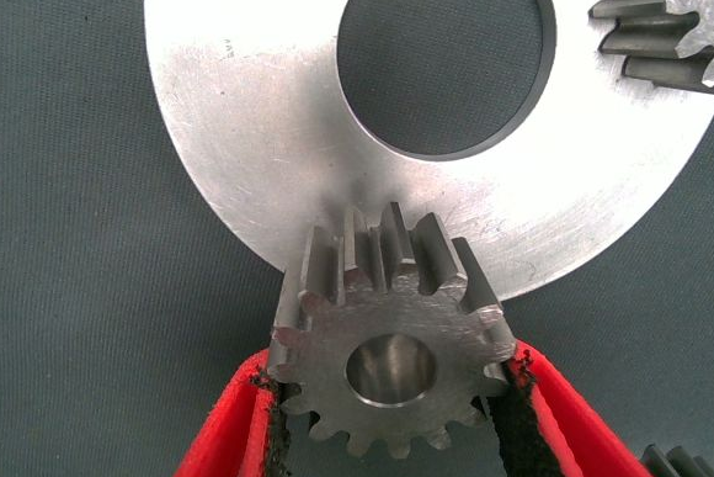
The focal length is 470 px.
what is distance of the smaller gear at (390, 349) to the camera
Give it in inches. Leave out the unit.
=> 3.3
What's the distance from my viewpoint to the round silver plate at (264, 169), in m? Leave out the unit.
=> 0.116
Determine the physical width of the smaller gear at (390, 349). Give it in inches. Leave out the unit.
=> 1.5
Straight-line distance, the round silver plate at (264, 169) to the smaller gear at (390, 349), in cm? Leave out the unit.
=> 5.5
